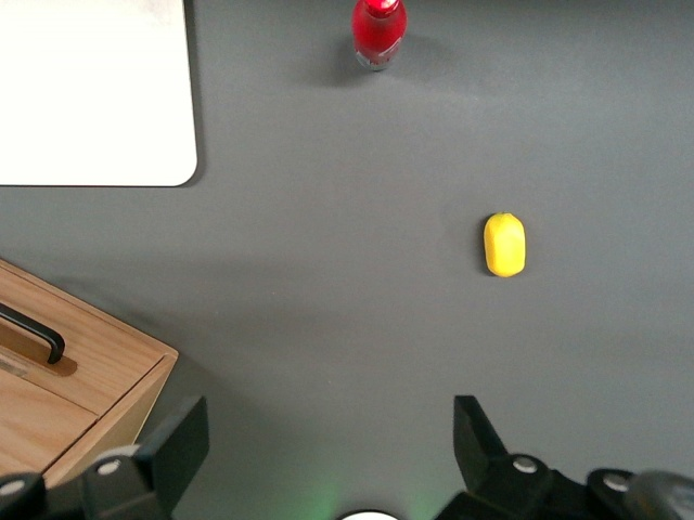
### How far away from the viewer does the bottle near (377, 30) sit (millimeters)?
361 mm, roughly.

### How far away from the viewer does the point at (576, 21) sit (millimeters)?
480 mm, roughly.

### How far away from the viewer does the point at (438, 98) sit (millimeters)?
505 mm, roughly.

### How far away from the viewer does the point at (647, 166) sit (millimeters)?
522 mm, roughly.

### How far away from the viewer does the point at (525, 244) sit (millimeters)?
552 mm, roughly.

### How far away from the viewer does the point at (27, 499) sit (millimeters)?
89 mm, roughly.

